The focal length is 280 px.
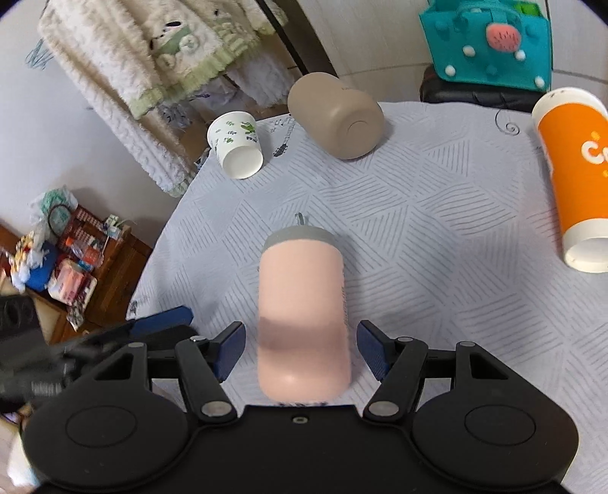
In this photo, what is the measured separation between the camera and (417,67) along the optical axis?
63.2 cm

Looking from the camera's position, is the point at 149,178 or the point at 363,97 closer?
the point at 363,97

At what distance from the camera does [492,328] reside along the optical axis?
6.11 inches

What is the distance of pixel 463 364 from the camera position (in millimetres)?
71

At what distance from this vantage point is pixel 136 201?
125.3 centimetres

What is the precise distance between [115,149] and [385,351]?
59.33 inches

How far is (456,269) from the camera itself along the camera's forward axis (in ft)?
0.609

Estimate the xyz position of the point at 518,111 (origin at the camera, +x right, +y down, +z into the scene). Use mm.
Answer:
(497, -346, 426)

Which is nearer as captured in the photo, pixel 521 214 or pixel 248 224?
pixel 521 214

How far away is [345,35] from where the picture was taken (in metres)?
0.613

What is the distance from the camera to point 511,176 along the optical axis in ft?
0.632

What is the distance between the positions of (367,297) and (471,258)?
8.7cm

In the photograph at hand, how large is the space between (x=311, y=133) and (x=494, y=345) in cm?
25.3

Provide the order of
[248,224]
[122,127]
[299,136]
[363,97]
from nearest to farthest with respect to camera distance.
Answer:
[363,97] < [248,224] < [299,136] < [122,127]

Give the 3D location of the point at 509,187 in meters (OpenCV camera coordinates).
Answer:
(0.183, -0.066, 0.190)

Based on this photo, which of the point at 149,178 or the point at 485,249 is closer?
the point at 485,249

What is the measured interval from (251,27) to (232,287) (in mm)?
772

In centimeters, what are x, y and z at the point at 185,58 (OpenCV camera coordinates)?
(-27.0, -48.2, 49.4)

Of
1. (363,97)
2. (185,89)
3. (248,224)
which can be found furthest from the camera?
(185,89)

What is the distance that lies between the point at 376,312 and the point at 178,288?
22.8 cm

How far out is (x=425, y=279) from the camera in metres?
0.193

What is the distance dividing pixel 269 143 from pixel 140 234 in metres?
1.214

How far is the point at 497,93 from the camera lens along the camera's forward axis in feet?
1.445
